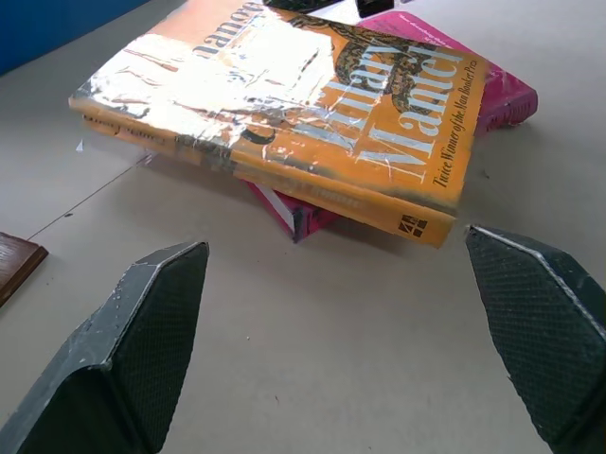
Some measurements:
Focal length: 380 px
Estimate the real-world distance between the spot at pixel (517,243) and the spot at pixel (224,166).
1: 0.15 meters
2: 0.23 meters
1
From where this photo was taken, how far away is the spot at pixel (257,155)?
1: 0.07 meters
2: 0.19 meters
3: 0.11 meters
2
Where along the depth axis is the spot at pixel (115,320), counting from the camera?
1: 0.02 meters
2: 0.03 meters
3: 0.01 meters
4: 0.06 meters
4
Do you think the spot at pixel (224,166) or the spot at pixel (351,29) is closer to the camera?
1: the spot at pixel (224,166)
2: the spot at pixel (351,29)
1
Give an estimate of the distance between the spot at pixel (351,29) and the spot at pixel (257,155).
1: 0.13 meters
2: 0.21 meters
1
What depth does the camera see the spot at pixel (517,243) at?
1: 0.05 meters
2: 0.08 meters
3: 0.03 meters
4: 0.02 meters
2
